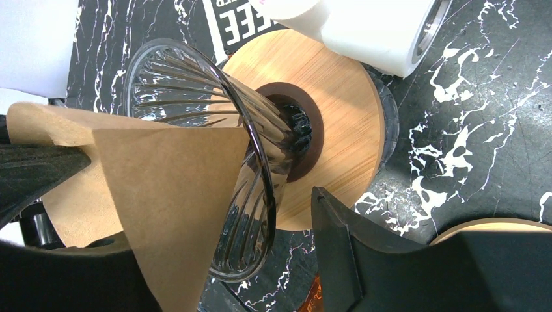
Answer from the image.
(1) I need to know which of the spot at pixel (272, 61) and the brown paper coffee filter at (163, 188) is farther from the camera.
Solution: the spot at pixel (272, 61)
(2) distance from camera to the spot at pixel (139, 151)?
Solution: 6 centimeters
(3) what is distance of the spot at pixel (133, 23) to the camera
Solution: 41 centimeters
(4) Estimate how far from the lens the spot at pixel (43, 172) is.
Solution: 10 centimeters
(5) i need the depth for the spot at pixel (138, 16)
Solution: 40 centimeters
(6) Is it the case that the spot at pixel (376, 185) is closer to the camera than the spot at pixel (179, 292)?
Solution: no
